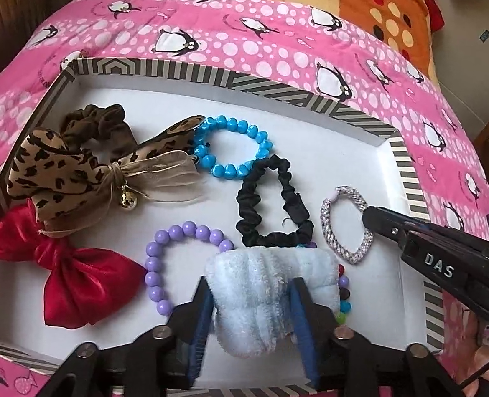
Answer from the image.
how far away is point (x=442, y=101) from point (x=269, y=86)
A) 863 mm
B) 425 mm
B)
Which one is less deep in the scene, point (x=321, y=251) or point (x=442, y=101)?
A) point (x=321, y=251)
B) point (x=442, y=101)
A)
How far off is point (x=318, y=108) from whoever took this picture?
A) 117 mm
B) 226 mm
B)
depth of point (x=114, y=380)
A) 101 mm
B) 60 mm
B)
